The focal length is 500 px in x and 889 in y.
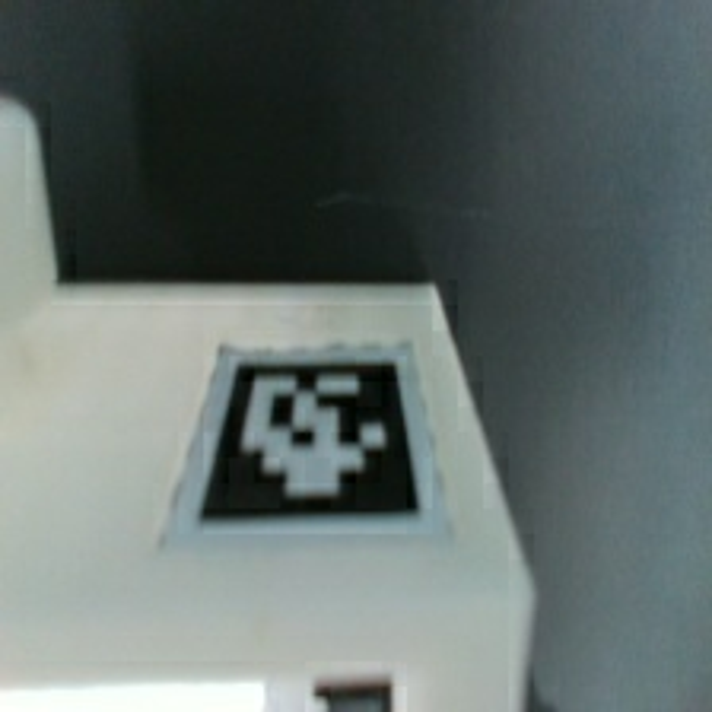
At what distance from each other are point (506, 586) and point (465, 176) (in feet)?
0.145

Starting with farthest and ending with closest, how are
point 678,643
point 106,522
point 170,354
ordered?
point 678,643 → point 170,354 → point 106,522

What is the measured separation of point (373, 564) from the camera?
0.045m

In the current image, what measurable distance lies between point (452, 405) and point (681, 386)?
51 mm

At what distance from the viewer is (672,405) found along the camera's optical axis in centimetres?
8.8

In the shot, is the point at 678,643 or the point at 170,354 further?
the point at 678,643

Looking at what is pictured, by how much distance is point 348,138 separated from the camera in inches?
3.03

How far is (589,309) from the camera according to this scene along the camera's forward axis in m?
0.084

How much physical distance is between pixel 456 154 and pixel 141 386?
0.049m

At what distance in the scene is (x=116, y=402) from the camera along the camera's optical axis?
0.061 m

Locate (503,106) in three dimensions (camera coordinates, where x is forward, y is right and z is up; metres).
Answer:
(0.077, 0.022, 0.021)

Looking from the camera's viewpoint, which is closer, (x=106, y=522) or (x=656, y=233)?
(x=106, y=522)

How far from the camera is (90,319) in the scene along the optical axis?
73mm

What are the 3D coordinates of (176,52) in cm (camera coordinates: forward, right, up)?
(7.3, -2.7, 2.4)

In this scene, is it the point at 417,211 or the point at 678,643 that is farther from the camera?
the point at 678,643

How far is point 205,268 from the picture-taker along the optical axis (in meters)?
0.080

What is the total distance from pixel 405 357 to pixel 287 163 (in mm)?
26

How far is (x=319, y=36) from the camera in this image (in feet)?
0.242

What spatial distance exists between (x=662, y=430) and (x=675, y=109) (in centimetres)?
3.2

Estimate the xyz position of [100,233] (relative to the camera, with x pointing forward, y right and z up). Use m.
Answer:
(0.078, -0.041, 0.010)

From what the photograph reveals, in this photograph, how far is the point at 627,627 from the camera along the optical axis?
99mm

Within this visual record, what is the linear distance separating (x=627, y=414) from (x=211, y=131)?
0.245 feet

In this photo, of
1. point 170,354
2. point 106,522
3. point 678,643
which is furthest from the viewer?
point 678,643
